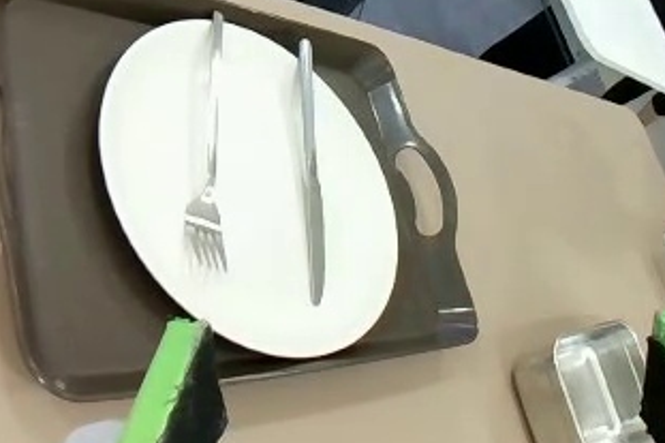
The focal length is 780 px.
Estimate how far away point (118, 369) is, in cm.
39.9
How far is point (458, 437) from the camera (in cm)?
58.4
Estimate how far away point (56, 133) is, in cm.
43.9
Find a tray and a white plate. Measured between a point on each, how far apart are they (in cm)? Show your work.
Tray: at (65, 18), depth ~ 48.3 cm
White plate: at (255, 302), depth ~ 48.3 cm
Gap across the image ~ 22.8 cm
Depth gap = 48.3 - 48.3 = 0.0 cm
Distance = sqrt(gap across the image**2 + depth gap**2) = sqrt(22.8**2 + 0.0**2) = 22.8 cm
